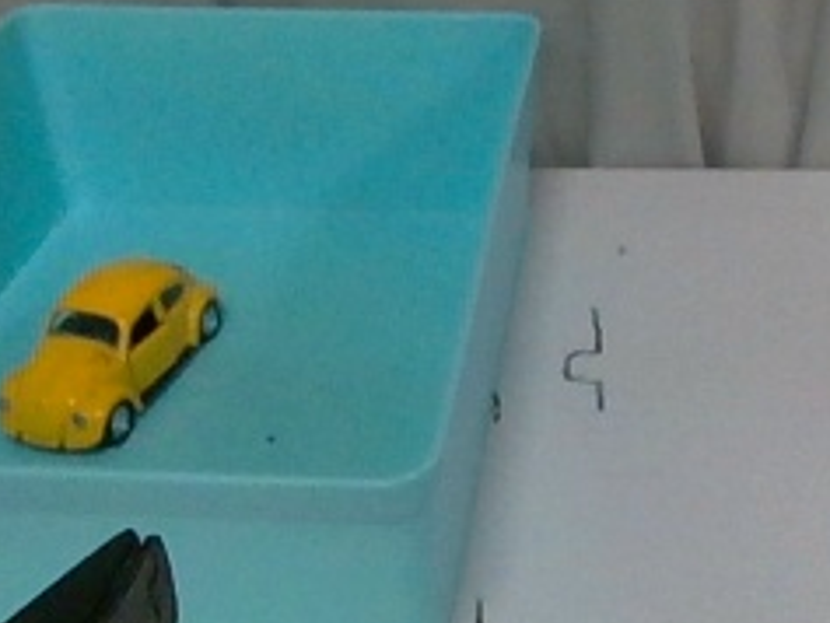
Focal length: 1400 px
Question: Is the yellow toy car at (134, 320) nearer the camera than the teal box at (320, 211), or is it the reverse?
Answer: The yellow toy car

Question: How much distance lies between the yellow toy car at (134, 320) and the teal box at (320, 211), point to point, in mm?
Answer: 147 millimeters

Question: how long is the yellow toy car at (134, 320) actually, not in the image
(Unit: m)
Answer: 0.084 meters

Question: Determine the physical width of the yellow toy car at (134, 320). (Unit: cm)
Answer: 4.6 centimeters

